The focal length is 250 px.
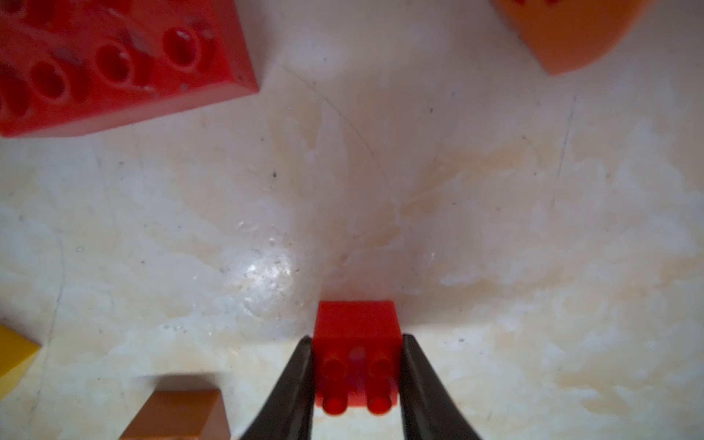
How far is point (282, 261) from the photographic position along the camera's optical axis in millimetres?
100

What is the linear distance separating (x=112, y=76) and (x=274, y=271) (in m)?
0.074

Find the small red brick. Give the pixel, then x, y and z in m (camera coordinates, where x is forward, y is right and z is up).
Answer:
[356, 319], at (0.092, 0.001, -0.036)

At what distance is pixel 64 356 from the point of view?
0.359 feet

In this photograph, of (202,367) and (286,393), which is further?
(202,367)

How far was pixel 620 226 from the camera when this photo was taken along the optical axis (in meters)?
0.101

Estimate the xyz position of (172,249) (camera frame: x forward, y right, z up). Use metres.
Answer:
(0.097, -0.072, -0.012)

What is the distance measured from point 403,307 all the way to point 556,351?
80 mm

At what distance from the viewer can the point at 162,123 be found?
84 millimetres

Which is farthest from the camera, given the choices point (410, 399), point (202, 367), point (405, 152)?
point (202, 367)

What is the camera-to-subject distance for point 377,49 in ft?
0.262

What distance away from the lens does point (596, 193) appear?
0.316 ft

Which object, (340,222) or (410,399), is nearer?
(410,399)

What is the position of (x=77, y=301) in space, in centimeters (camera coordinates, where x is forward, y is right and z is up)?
(10.2, -11.4, -3.3)

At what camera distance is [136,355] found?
111mm

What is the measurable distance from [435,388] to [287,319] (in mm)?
68

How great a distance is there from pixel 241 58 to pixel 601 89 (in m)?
0.120

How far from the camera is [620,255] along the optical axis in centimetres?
10.5
